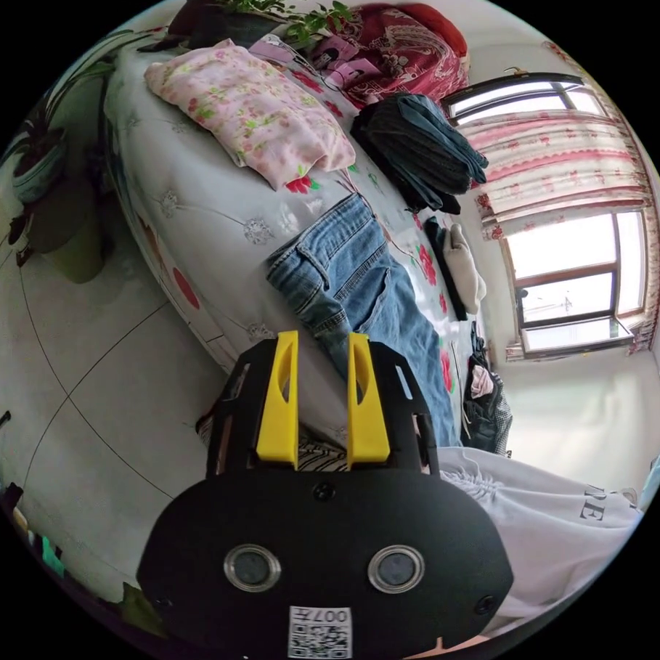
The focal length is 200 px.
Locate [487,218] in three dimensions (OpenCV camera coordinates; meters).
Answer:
(1.303, -0.930, 1.241)

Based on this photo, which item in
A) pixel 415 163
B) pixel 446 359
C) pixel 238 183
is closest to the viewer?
pixel 238 183

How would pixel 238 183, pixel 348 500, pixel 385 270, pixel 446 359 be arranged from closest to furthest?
pixel 348 500
pixel 238 183
pixel 385 270
pixel 446 359

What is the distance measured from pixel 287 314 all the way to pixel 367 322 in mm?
93

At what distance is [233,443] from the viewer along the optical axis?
6.1 centimetres

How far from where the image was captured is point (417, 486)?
0.045 meters

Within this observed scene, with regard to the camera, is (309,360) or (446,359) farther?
(446,359)

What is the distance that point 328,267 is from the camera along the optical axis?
0.696 ft

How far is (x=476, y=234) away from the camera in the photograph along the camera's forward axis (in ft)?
4.614

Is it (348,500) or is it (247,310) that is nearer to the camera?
(348,500)

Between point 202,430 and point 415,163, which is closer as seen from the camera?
point 415,163

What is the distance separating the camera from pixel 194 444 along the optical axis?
2.253ft

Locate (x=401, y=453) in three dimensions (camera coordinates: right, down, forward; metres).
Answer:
(0.024, 0.042, 0.060)

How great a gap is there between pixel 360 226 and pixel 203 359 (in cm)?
84.5

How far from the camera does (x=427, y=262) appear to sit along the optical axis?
0.608 metres

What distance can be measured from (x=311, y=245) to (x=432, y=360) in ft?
1.318

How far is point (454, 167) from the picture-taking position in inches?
15.41

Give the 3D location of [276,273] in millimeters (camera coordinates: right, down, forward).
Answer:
(-45, -48, 165)

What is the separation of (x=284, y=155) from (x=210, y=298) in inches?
7.47

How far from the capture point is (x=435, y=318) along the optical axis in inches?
22.62

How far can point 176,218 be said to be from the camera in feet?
0.535

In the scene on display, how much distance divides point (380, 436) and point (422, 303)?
1.697ft
